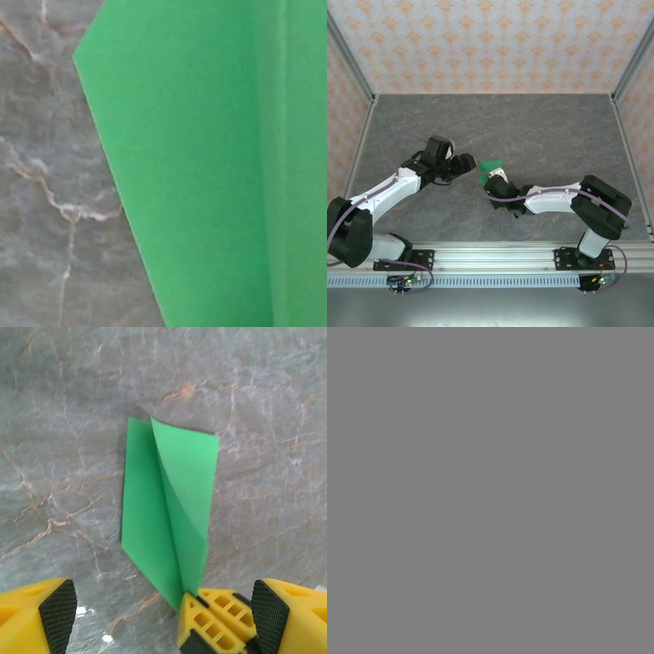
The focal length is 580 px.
What's the camera depth reading for pixel (x=272, y=134) in millimeters? Tell me briefly.
Looks like 110 millimetres.
Which is at a greater distance from the camera, pixel (x=245, y=198) or pixel (x=6, y=34)? Answer in a sentence.
Pixel (x=6, y=34) is further away.
Give me the depth of pixel (x=225, y=269). [millimeters] Answer in a sentence.
The camera is 106 millimetres from pixel (x=225, y=269).
So how far away from us is pixel (x=71, y=133) in this picture in millimeters? Tell me briefly.
122 millimetres, roughly.
Is distance camera to pixel (x=97, y=168) smaller than 90 millimetres?
no
